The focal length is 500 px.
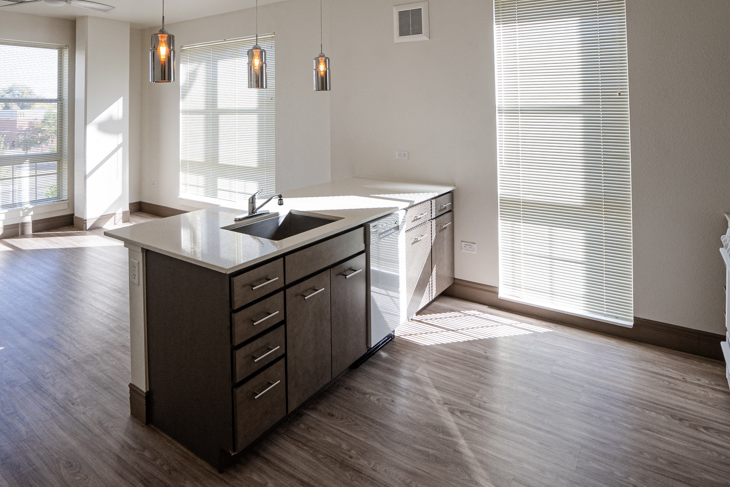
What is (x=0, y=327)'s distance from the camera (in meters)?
3.45

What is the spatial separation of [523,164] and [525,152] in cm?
9

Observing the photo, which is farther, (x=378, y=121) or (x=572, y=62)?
(x=378, y=121)

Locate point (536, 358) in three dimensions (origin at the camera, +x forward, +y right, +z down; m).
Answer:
(3.22, 1.05, 0.71)

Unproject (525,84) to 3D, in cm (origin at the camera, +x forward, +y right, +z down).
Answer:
(369, 116, -116)

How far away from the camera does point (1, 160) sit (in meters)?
5.82

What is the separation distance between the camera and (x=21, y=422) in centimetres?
239

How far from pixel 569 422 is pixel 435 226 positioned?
164cm

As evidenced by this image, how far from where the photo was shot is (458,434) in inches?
95.7

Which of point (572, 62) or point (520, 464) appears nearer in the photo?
point (520, 464)

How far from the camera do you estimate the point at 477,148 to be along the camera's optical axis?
12.9 feet

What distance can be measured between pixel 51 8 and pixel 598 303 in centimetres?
628

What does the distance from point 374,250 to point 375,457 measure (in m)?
1.18

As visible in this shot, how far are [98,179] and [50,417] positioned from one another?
4.67 metres

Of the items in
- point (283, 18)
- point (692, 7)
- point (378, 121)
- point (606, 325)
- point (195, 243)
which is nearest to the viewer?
point (195, 243)

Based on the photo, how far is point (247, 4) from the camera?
5.36 metres

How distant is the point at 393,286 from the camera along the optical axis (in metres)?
3.23

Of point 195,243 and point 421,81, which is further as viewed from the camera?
point 421,81

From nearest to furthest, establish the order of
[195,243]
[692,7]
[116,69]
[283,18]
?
1. [195,243]
2. [692,7]
3. [283,18]
4. [116,69]

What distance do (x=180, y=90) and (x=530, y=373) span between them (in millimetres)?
5620

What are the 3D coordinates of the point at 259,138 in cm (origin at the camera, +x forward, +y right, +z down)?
(580, -124, -123)

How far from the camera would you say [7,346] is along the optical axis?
3.17 meters

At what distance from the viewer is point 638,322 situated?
349cm
